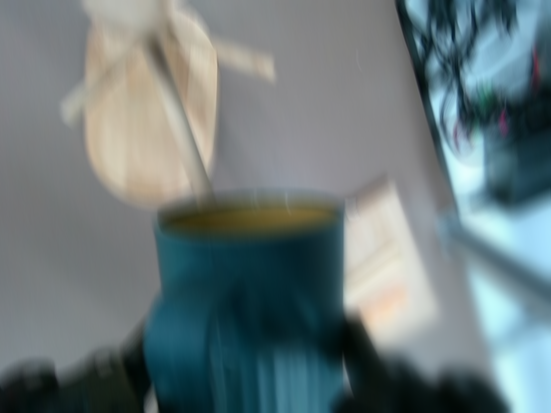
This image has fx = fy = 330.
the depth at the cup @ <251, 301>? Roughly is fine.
I'd say 102mm.
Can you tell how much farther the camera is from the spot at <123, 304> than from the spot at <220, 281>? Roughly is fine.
The spot at <123, 304> is farther by 371mm.
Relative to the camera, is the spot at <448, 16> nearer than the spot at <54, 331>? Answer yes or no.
yes
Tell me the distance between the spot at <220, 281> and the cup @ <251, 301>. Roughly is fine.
Estimated: 12mm.
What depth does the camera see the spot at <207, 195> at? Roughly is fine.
It's about 191mm away.
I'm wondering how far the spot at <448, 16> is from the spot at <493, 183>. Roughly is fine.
I'd say 290mm.
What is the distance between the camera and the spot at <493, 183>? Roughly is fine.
Roughly 549mm.
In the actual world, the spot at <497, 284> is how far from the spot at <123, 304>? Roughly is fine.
Close to 536mm.
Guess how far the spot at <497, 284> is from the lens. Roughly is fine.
It's 474mm away.
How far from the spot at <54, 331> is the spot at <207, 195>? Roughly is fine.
They're about 417mm apart.
